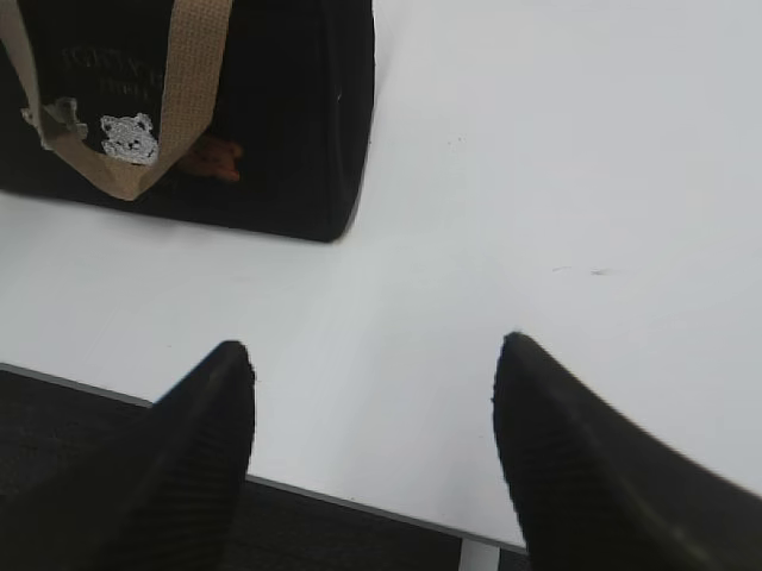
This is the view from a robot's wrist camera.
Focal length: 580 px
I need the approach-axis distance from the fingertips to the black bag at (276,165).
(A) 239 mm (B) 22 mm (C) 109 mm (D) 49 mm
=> (A) 239 mm
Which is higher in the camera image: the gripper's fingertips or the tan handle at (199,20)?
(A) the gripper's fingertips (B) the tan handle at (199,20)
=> (B) the tan handle at (199,20)
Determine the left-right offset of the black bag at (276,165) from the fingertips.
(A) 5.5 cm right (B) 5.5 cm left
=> (B) 5.5 cm left
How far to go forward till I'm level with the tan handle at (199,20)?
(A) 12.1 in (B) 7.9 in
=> (B) 7.9 in
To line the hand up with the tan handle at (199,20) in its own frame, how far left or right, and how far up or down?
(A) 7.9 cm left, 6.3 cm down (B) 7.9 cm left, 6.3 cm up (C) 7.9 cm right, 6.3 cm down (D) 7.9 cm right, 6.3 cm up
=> (B) 7.9 cm left, 6.3 cm up
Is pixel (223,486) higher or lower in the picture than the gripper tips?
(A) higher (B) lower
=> (B) lower
